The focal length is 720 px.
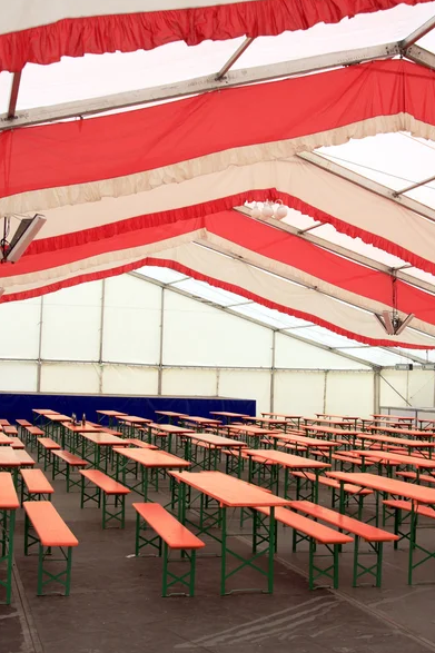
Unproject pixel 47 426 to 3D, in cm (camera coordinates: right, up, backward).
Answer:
(-421, -248, -1779)

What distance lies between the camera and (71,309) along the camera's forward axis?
20.7 metres

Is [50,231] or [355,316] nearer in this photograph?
[50,231]

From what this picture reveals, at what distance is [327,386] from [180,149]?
686 inches

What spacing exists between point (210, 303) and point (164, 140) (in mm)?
16161

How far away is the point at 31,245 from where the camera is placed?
317 inches

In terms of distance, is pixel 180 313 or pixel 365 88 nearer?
pixel 365 88

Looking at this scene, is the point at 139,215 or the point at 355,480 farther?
the point at 139,215

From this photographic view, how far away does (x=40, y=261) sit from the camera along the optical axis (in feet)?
33.0

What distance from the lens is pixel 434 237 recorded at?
9.27m

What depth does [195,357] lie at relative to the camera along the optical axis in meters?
22.0

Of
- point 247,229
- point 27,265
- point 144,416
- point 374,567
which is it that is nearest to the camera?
point 374,567

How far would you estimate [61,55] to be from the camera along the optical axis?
3.03 meters

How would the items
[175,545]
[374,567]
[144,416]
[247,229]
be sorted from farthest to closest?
1. [144,416]
2. [247,229]
3. [374,567]
4. [175,545]

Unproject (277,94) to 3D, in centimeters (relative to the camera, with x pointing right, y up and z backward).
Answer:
(53, 203, -629)

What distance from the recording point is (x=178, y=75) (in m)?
5.89

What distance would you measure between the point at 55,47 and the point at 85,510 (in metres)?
6.80

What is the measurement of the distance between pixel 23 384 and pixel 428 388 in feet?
37.4

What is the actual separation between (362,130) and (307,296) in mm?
8559

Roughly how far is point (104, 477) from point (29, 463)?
1488 mm

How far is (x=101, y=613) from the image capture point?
4808mm

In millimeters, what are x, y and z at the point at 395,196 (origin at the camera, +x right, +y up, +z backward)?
(2284, 1670, -9231)

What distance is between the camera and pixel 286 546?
7.16 metres
